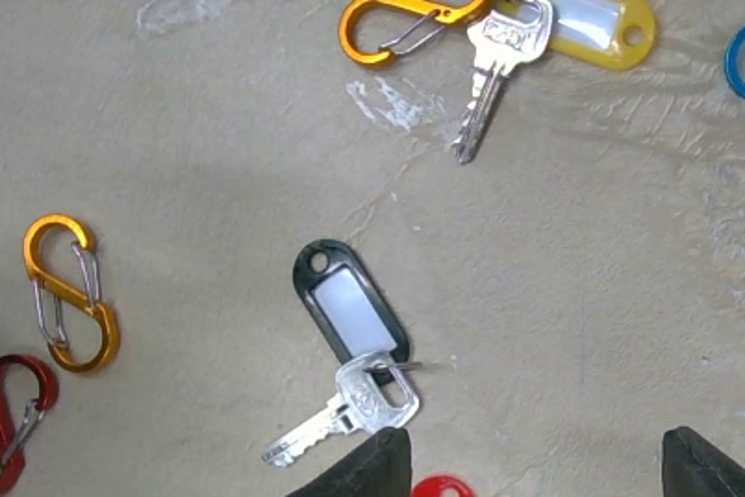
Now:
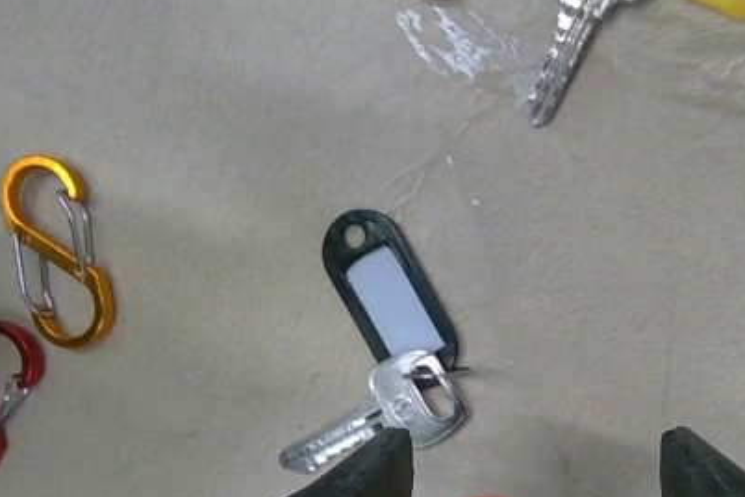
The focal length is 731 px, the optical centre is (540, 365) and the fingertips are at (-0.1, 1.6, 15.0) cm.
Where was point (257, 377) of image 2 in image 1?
[241, 387]
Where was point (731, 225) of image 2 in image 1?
[624, 230]
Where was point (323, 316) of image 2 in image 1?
[295, 330]
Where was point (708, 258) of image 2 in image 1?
[608, 258]
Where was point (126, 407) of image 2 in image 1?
[130, 421]
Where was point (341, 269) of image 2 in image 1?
[309, 289]
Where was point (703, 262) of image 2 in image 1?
[604, 262]
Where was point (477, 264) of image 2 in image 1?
[421, 277]
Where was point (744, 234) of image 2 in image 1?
[635, 237]
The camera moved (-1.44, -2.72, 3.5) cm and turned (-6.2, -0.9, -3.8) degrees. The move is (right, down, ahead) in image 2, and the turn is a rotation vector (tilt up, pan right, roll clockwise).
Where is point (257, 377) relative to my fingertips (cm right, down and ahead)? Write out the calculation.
Match in image 1: (241, 387)
Lens distortion: small
Corrected for the turn = (241, 387) rotated by (6.2, 0.9, 3.8) degrees = (255, 288)
Parallax in y = 288 - 377 = -89 px
Pixels from centre = 288 - 365 = -77 px
Depth = (focal length · move down - pixels from centre · move ahead) / parallax = (731 · (-2.72) - (-77) · 3.5) / (-89) = (-1988.32 - (-269.5)) / (-89) = -1718.82 / (-89) = 19.3 cm
Right of the camera = (x - centre x) · depth / focal length = (257 - 540) · 19.3 / 731 = -7.5 cm
Down from the camera = (y - centre y) · depth / focal length = (377 - 365) · 19.3 / 731 = 0.3 cm
From the fingertips = (right, down, depth) - fingertips = (-7.5, 0.3, 19.3) - (-0.1, 1.6, 15.0) = (-7.4, -1.3, 4.3) cm
If I closed now, would that point be between the fingertips? no
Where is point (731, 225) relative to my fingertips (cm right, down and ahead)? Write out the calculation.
Match in image 1: (624, 230)
Lens distortion: small
Corrected for the turn = (624, 230) rotated by (6.2, 0.9, 3.8) degrees = (650, 152)
Parallax in x = 650 - 731 = -81 px
Pixels from centre = 650 - 540 = 110 px
Depth = (focal length · move right - pixels from centre · move ahead) / parallax = (731 · (-1.44) - 110 · 3.5) / (-81) = (-1052.64 - 385) / (-81) = -1437.64 / (-81) = 17.7 cm
Right of the camera = (x - centre x) · depth / focal length = (731 - 540) · 17.7 / 731 = 4.6 cm
Down from the camera = (y - centre y) · depth / focal length = (225 - 365) · 17.7 / 731 = -3.4 cm
From the fingertips = (right, down, depth) - fingertips = (4.6, -3.4, 17.7) - (-0.1, 1.6, 15.0) = (4.7, -5.0, 2.7) cm
If I closed now, would that point be between the fingertips? no
